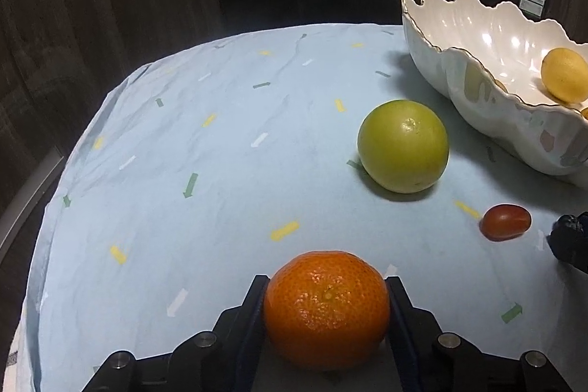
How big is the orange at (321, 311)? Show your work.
True span ~ 4.2 cm
Opposite edges: (263, 311), (389, 311)
Span in pixels = 389 - 263 = 126 px
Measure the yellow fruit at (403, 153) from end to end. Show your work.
True span ~ 4.7 cm
Opposite edges: (403, 100), (403, 193)
Span in pixels = 193 - 100 = 93 px
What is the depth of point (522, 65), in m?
0.256
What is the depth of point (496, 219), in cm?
13.8
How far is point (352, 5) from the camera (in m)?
0.430
